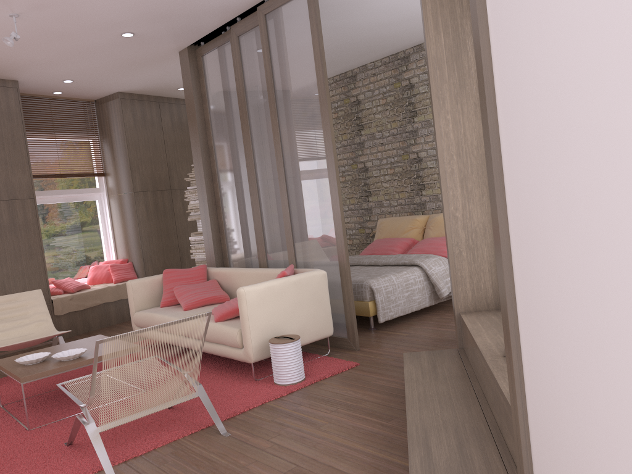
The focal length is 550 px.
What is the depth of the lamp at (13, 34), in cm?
470.0
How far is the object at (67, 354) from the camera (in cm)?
409.7
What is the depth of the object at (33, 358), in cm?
411.3
